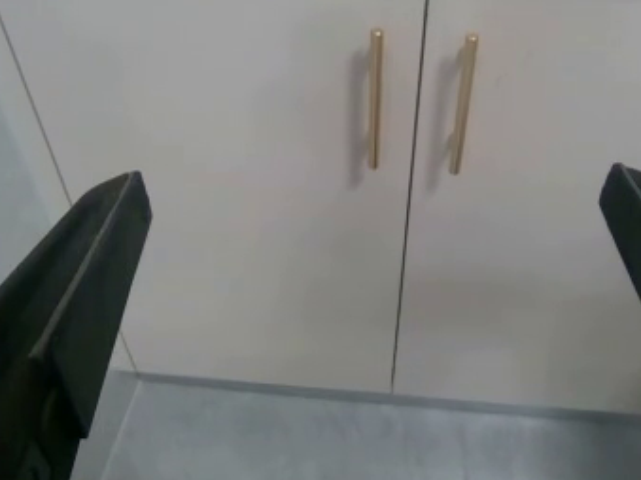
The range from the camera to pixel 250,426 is 101.1 centimetres.
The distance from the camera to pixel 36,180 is 69.1 centimetres.
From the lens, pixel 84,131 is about 63.6 centimetres away.
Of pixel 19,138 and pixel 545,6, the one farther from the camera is pixel 19,138.
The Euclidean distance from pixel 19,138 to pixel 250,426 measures 58.3 centimetres.
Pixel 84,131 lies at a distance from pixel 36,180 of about 10.3 centimetres.
